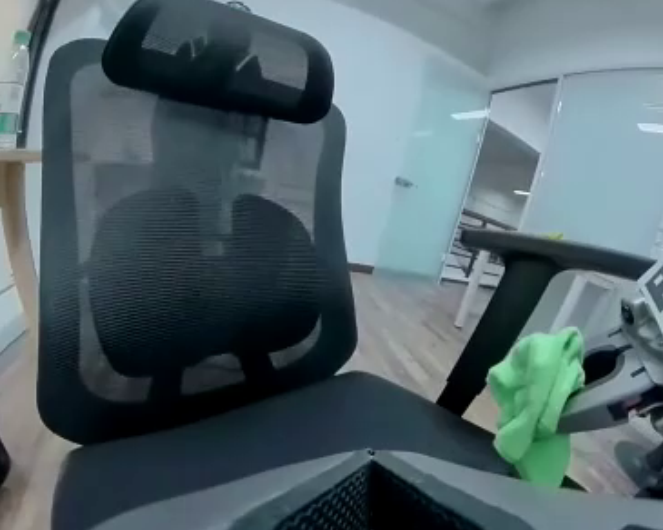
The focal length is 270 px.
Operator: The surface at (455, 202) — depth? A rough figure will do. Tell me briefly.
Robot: The depth of the surface at (455, 202) is 301 centimetres.
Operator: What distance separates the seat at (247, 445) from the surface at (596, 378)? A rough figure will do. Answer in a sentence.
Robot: In the real scene, the seat at (247, 445) and the surface at (596, 378) are separated by 38 centimetres, point to point.
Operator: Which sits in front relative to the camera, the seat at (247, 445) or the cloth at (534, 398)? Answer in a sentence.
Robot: Of the seat at (247, 445) and the cloth at (534, 398), the lower depth value goes to the cloth.
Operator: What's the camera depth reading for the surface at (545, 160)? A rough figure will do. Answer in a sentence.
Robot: The camera sees the surface at (545, 160) at a depth of 198 centimetres.
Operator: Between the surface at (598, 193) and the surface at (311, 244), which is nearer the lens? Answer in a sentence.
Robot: Looking at the surface at (311, 244) and the surface at (598, 193), the camera sits closer to the surface at (311, 244).
